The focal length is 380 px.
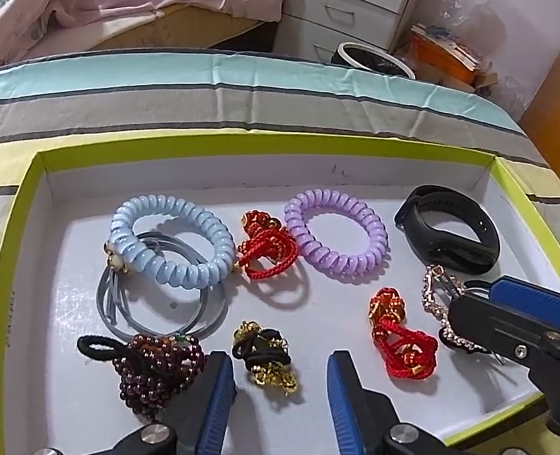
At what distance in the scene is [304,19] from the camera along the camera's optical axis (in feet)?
3.736

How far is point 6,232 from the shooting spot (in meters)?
0.118

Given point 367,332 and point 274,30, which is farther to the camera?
point 274,30

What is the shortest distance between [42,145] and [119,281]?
0.403 feet

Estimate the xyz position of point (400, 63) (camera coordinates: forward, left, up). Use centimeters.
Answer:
(107.9, -37.8, 53.2)

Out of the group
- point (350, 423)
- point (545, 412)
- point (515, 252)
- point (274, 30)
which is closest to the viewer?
point (350, 423)

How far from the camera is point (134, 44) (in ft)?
2.315

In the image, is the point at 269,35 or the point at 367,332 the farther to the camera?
the point at 269,35

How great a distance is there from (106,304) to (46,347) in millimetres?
32

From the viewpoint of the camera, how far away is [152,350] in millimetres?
113

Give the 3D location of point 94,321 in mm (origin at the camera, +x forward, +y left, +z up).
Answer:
(135, 75, -37)

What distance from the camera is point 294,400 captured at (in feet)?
0.428

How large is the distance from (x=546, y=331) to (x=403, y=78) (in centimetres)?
30.4

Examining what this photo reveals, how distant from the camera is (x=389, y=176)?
220mm

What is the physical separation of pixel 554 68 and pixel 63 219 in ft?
5.516

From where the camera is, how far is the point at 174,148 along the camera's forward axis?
0.174m

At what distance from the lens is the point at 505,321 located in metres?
0.120

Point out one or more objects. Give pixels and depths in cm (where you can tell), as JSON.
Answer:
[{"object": "bin", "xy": [373, 59], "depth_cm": 109.5}, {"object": "table", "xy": [225, 94], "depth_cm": 26.0}, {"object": "black-and-gold hair tie", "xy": [265, 362]}, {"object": "purple coil tie", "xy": [337, 235]}, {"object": "blue coil tie", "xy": [164, 240]}, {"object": "black wristband", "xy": [449, 228]}]
